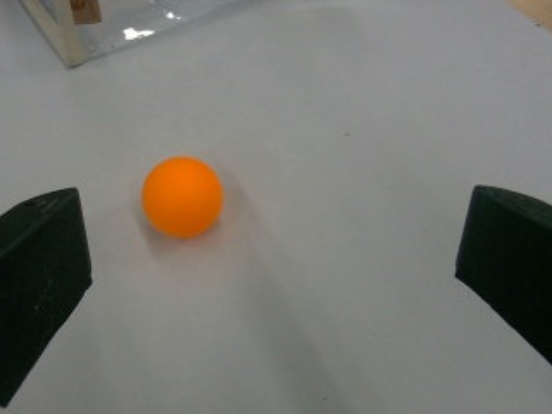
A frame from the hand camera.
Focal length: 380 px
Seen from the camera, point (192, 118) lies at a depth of 0.23 metres.
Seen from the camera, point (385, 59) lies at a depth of 0.28 metres.
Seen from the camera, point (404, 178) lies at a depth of 0.22 metres.
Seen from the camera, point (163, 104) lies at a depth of 0.24 metres.
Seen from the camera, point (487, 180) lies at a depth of 0.23 metres.
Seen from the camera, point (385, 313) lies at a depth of 0.18 metres.
